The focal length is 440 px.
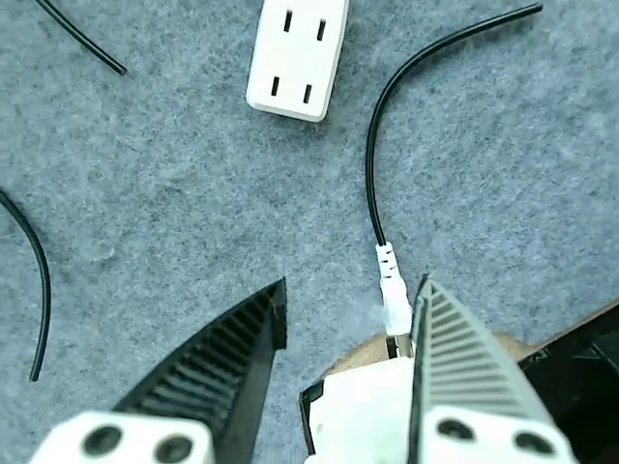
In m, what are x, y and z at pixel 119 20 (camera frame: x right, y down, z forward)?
(-0.075, -0.084, 0.173)

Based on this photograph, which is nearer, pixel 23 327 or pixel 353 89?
pixel 353 89

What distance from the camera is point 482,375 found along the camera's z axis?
8.7 centimetres

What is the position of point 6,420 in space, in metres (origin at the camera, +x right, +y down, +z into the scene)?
(-0.173, 0.107, 0.248)

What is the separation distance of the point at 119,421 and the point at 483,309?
0.572 feet

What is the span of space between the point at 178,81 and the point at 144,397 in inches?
5.39

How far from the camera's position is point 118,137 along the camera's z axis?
0.621 feet

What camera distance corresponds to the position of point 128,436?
0.071 metres

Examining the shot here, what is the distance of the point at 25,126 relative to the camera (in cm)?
19.0

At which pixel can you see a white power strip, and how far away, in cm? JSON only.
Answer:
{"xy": [295, 53], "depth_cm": 15.5}

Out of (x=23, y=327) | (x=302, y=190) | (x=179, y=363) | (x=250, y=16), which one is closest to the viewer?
(x=179, y=363)

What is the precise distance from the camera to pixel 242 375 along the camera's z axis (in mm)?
93

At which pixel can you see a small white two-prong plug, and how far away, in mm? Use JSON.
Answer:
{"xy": [389, 282], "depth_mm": 200}

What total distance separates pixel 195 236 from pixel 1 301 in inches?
4.32

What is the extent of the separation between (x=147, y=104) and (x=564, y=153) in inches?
6.85

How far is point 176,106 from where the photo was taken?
18.4 centimetres

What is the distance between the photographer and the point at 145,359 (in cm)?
22.7

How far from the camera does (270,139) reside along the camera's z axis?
18.6 centimetres

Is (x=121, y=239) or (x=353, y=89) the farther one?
(x=121, y=239)
